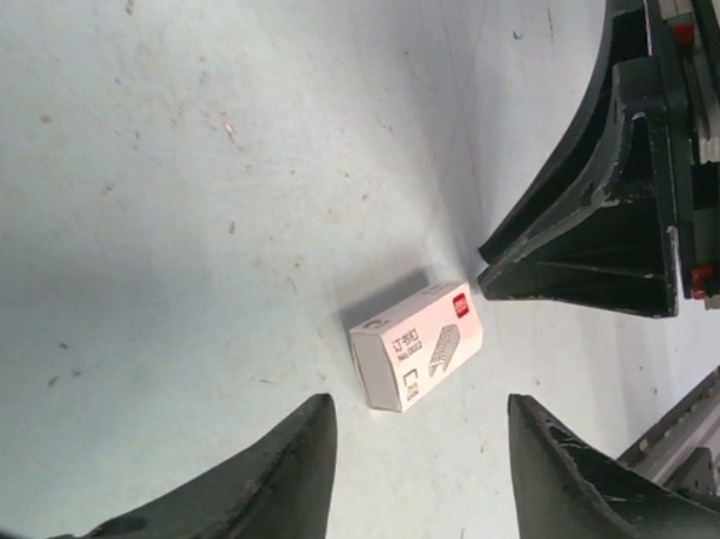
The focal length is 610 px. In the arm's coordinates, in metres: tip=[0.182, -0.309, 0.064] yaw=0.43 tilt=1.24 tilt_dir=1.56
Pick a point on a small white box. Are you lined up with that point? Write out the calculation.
Small white box: at (417, 342)
Where the gripper would land if lowered vertically: (270, 414)
Gap right in the image ≈ 0.046 m
Gap up in the image ≈ 0.025 m
Image right, in the arm's axes = (cos(yaw), sin(yaw)) = (cos(0.43), sin(0.43)) = (0.909, 0.417)
Image up, in the arm's axes = (-sin(yaw), cos(yaw)) = (-0.417, 0.909)
Move = gap right * image right + gap up * image up = 0.046 * (0.909, 0.417) + 0.025 * (-0.417, 0.909) = (0.031, 0.042) m
Goal = tip + move = (0.182, -0.309) + (0.031, 0.042) = (0.213, -0.267) m
Length of the move = sqrt(0.031^2 + 0.042^2) = 0.052 m
Lined up (within 0.02 m)? 0.052 >= 0.02, so no
